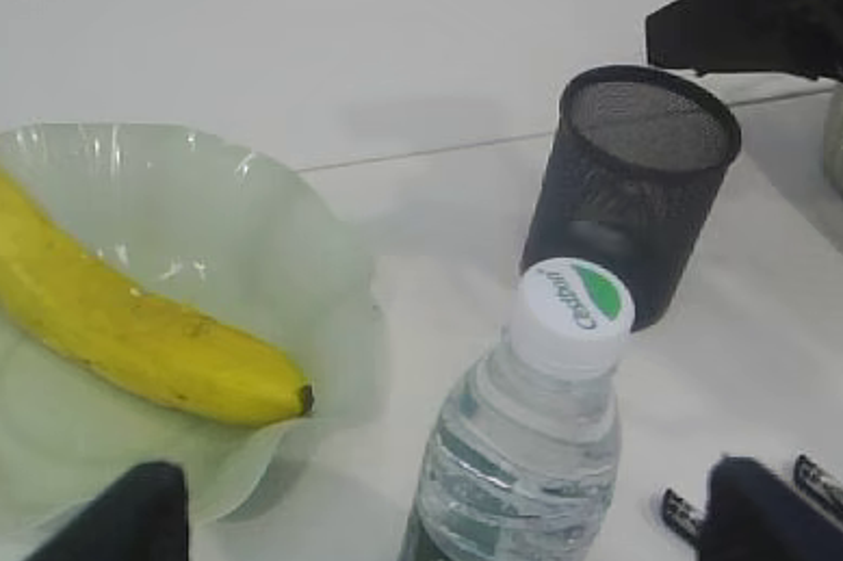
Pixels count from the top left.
If the gripper slid straight sideways into the banana, which side of the banana, as the camera sees it, would take the hit, left or right? -> right
Which side of the banana do I nudge, left or right, so it ends up farther from the middle of the image? -> right
If someone viewed this photo upside down, would the banana look higher than the bottle at (x=519, y=473) to them? -> no
If y coordinates were measured upward from the bottom edge of the photo, which of the banana or the bottle at (x=519, y=473) would have the smaller y? -> the bottle
